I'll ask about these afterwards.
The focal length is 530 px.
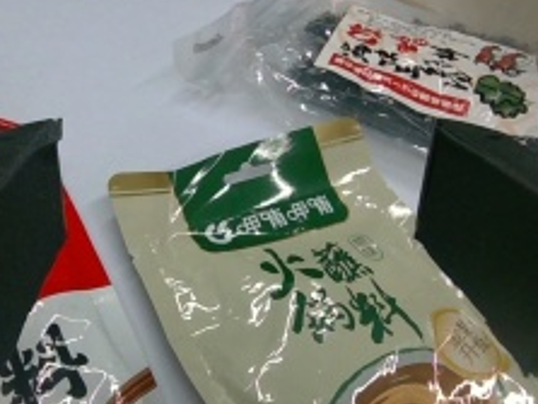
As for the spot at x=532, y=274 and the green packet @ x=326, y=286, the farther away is the green packet @ x=326, y=286.
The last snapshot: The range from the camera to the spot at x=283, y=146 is 0.249 m.
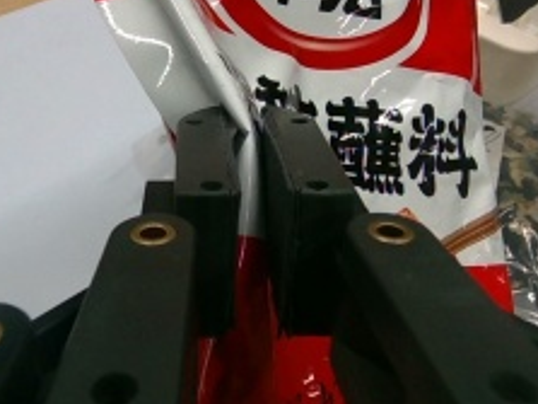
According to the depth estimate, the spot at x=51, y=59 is 0.387 m from the camera.
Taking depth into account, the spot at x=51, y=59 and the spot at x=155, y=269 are 0.374 m apart.
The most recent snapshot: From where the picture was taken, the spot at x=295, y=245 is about 0.087 m away.
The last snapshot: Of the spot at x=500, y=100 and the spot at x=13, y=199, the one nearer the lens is the spot at x=13, y=199.
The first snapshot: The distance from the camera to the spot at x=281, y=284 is 0.201 m.
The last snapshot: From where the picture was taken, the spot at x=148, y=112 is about 0.357 m away.
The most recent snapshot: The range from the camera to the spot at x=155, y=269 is 0.068 m.
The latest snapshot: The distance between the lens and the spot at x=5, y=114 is 0.340 m.
